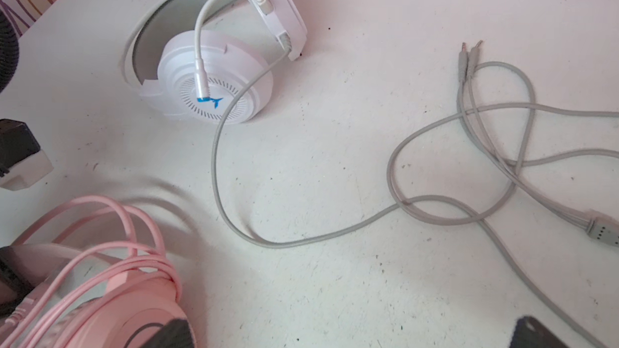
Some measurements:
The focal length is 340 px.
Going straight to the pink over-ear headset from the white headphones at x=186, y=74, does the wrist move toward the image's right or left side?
left

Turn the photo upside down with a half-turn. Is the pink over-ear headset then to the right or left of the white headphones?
right

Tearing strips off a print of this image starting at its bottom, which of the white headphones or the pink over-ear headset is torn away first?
the pink over-ear headset

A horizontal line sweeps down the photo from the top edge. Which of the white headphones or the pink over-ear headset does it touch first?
the white headphones

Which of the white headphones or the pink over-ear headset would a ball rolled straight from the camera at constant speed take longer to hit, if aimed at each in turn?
the white headphones

